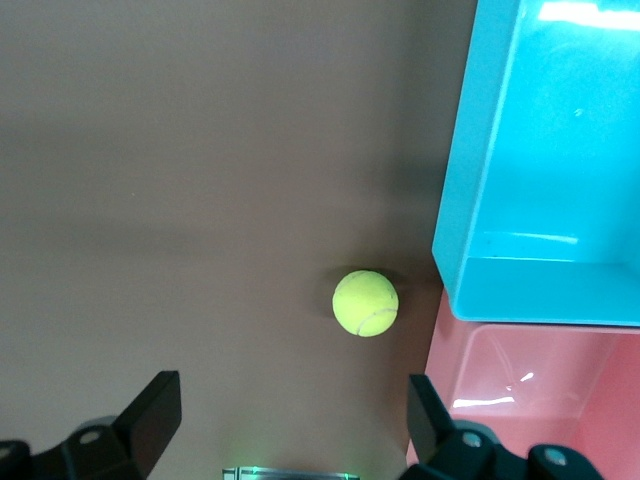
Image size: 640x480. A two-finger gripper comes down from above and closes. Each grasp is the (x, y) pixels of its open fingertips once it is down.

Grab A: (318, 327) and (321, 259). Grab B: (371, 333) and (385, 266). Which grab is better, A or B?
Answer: B

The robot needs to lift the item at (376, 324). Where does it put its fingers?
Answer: [[341, 329], [399, 278]]

